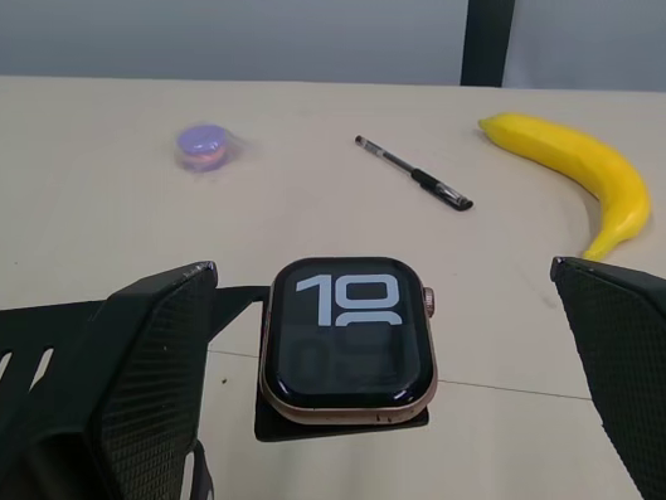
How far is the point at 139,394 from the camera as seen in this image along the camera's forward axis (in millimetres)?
68

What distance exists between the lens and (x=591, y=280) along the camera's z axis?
9.0 cm

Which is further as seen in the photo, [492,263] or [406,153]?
[406,153]

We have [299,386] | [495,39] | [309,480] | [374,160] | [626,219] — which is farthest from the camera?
[495,39]

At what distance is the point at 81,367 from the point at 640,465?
0.272ft

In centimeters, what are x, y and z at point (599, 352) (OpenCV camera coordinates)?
(4.8, 1.8, 8.8)

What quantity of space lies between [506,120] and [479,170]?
2.41 inches

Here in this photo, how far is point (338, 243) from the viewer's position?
397 millimetres

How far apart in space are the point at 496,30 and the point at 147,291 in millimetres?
680

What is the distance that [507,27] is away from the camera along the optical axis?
63.4cm

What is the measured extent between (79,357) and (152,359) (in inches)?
0.40

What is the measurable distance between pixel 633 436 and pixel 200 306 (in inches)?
3.06

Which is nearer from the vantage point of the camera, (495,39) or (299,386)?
(299,386)

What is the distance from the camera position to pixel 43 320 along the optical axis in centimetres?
12.0

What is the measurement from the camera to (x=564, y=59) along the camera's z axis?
65.9cm

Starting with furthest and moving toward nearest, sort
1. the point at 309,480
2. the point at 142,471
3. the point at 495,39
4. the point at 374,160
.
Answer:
the point at 495,39, the point at 374,160, the point at 309,480, the point at 142,471

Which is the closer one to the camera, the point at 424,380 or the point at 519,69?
the point at 424,380

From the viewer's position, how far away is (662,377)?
0.232 feet

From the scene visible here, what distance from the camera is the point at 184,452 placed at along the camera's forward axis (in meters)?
0.088

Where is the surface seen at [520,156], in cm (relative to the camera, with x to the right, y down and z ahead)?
(17.9, -8.9, 46.6)

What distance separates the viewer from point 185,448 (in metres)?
0.089

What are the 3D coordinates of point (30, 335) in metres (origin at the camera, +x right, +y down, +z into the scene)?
(-0.072, 0.020, 0.118)

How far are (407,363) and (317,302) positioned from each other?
0.024 meters
